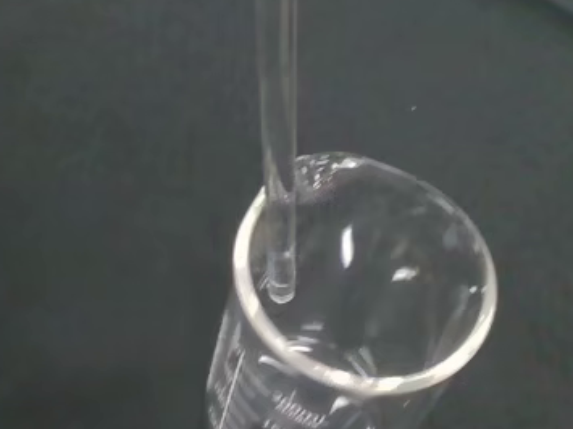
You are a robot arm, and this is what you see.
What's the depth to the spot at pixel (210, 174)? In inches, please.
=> ~15.4 inches
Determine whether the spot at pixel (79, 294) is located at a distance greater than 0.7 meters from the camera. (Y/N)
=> N
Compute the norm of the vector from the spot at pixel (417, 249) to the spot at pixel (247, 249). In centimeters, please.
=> ~5.3 centimeters
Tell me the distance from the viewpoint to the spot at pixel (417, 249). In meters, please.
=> ~0.279 meters
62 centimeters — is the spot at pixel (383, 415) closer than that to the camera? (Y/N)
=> Y
